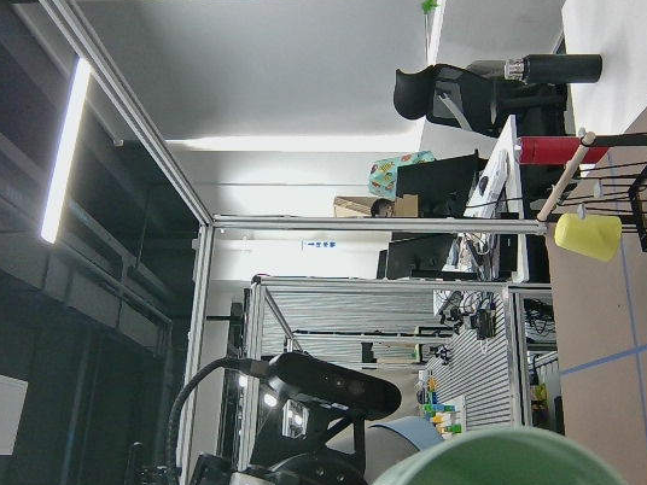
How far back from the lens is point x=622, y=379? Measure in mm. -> 1052 millimeters
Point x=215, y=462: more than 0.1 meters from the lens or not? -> yes
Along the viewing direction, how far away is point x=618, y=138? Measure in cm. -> 79.5 centimeters
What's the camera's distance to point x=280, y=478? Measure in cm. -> 25.7 centimeters
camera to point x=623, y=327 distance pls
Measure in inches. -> 41.3 inches
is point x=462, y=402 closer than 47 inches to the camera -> no
